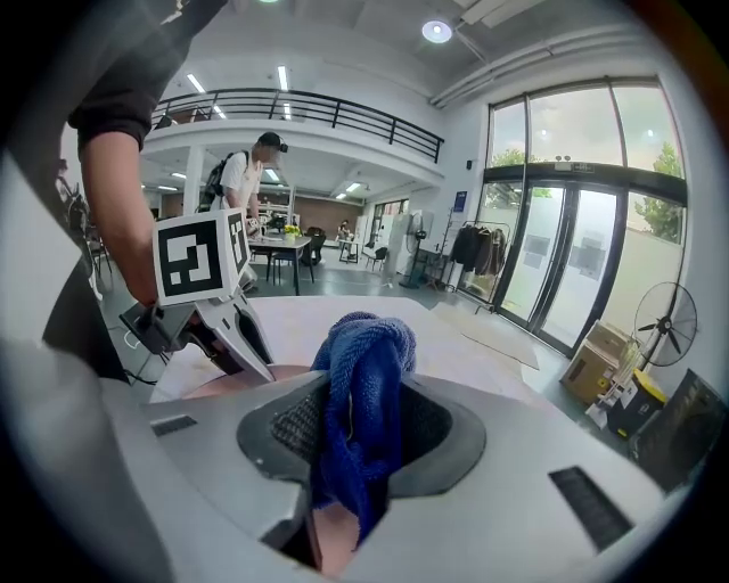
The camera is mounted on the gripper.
pixel column 428, row 165 z-depth = 3.21 m.
deeper object, pixel column 481, row 246 vs pixel column 455, row 322 = Pixel column 481, row 246.
Euclidean distance pixel column 218, row 338 to pixel column 428, row 165 = 4.43 m.
pixel column 435, row 354 farther than pixel column 218, row 338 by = 0.19 m.
pixel column 477, row 273 z distance from camera = 2.59 m.
depth of pixel column 521, row 302 = 2.22 m.
3D distance between pixel column 477, row 273 and pixel column 481, row 246 = 0.47 m.
